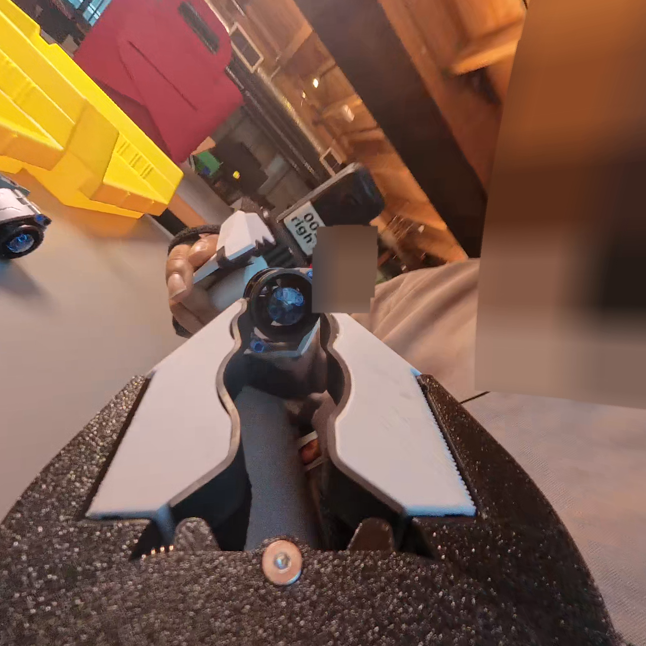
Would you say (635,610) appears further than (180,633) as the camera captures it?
Yes

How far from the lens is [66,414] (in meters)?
0.172

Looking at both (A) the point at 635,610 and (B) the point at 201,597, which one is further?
(A) the point at 635,610

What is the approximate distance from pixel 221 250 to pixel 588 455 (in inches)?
9.66

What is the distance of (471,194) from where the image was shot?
13.832 ft

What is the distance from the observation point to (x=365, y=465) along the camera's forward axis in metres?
0.071

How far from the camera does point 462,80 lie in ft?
12.080

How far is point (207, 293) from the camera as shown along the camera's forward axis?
248 millimetres

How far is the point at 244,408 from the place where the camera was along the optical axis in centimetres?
34.5

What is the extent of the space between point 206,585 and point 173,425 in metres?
0.037

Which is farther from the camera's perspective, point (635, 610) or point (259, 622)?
point (635, 610)

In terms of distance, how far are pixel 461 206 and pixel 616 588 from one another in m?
4.693

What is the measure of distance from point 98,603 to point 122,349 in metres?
0.246

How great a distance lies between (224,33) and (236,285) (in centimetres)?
94.2

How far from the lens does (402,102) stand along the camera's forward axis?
12.671 ft

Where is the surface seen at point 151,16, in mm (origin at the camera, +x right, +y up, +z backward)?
(-401, 702, -808)

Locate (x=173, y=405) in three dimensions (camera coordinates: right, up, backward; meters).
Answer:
(-0.037, -0.020, -0.081)

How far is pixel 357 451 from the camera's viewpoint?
74 millimetres

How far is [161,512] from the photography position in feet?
0.191

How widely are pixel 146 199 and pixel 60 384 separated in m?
0.365

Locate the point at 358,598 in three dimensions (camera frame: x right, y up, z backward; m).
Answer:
(0.005, -0.038, -0.047)
